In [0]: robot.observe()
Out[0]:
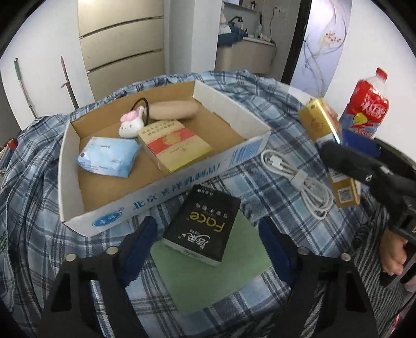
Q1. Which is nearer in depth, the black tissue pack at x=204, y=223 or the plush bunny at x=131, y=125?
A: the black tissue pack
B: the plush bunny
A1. A

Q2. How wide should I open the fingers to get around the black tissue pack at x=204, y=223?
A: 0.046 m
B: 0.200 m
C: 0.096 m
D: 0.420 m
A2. A

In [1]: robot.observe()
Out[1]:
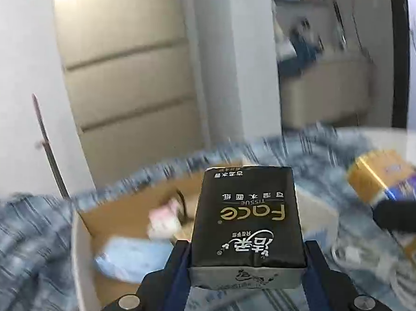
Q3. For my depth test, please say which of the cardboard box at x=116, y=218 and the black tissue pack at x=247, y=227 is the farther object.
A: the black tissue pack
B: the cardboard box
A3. B

